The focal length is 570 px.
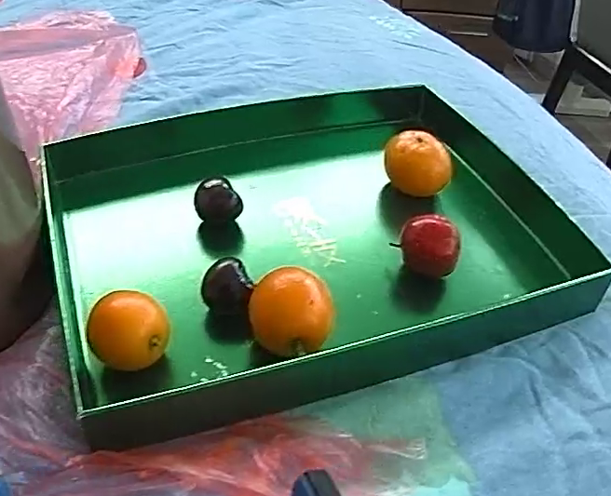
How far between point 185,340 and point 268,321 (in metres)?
0.046

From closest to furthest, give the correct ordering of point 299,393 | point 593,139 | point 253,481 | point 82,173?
point 253,481, point 299,393, point 82,173, point 593,139

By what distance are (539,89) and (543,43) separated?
0.978 ft

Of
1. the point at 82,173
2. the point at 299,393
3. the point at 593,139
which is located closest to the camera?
the point at 299,393

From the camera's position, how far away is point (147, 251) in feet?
1.051

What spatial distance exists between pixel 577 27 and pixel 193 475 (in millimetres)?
1187

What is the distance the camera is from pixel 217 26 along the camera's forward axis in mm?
615

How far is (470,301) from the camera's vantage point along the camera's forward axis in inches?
12.39

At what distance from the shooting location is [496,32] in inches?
62.91

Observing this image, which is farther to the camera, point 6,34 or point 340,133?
point 6,34

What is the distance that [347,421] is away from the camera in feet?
0.811

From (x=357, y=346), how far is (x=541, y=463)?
0.345ft

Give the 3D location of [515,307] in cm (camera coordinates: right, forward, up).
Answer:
(10.8, 27.7, -2.6)

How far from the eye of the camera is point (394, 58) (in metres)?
0.571

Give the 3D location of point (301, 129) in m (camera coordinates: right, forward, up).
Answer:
(-0.001, 0.427, 0.088)

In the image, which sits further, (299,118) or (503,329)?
(299,118)

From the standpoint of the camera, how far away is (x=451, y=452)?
0.789 ft

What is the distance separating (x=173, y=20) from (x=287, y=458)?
550mm

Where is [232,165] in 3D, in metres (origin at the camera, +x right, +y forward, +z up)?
(-0.049, 0.392, 0.057)

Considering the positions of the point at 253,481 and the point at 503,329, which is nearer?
the point at 253,481

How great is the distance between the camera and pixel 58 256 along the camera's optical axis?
274 mm

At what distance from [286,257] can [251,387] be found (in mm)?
109

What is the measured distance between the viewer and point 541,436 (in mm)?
250
